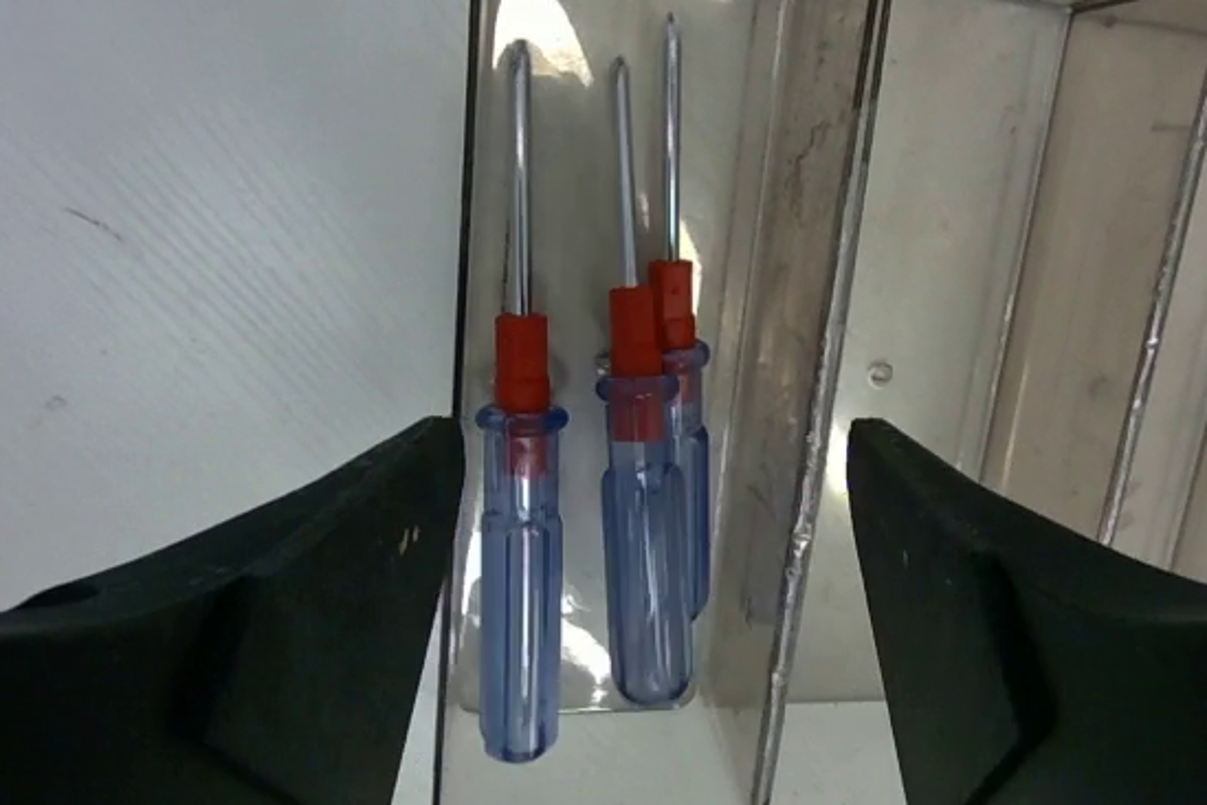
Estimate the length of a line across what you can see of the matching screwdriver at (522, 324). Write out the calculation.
Actual size: about 18.1 cm
Endpoints: (522, 42), (522, 762)
Apparent size = 762 - 42 = 720 px
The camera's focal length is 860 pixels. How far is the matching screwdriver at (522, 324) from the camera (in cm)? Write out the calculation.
Depth = focal length * actual size / apparent size = 860 * 18.1 / 720 = 21.6 cm
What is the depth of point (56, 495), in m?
0.218
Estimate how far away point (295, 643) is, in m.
0.089
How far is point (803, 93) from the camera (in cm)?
20.6
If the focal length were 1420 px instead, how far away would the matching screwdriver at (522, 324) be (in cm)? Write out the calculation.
Depth = focal length * actual size / apparent size = 1420 * 18.1 / 720 = 35.7 cm
